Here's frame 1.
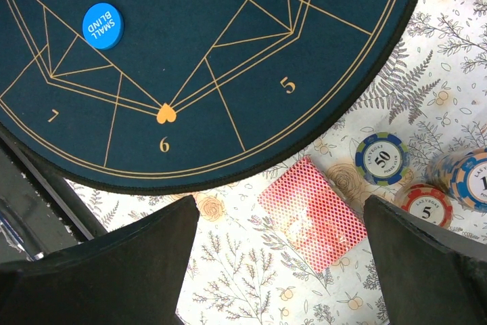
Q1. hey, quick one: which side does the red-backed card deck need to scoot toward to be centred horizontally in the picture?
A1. left

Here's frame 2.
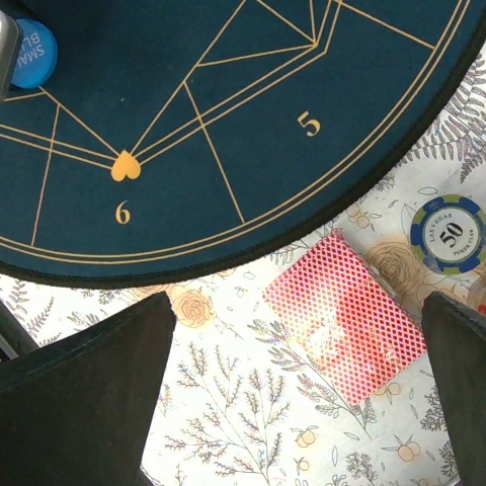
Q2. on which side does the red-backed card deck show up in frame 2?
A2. right

